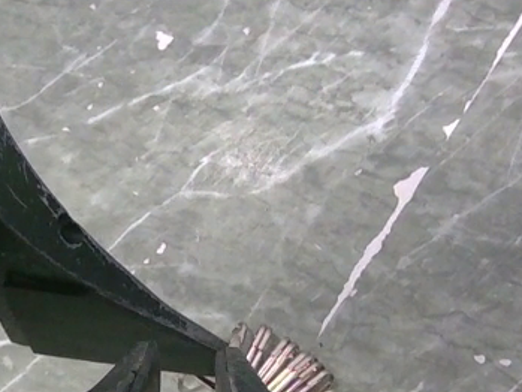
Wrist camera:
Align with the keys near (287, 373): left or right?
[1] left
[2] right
[2]
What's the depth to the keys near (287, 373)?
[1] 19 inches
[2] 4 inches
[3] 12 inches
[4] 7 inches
[3]
